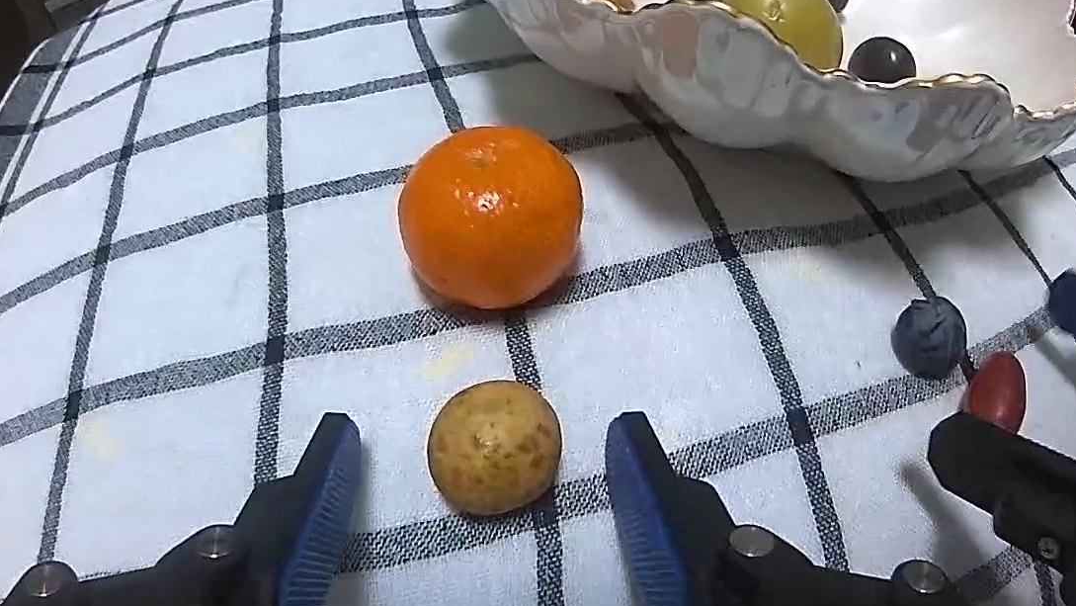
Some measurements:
The brown speckled longan is approximately 2.5 cm in width.
Depth comparison of the checked cloth and the mandarin: the farther is the checked cloth.
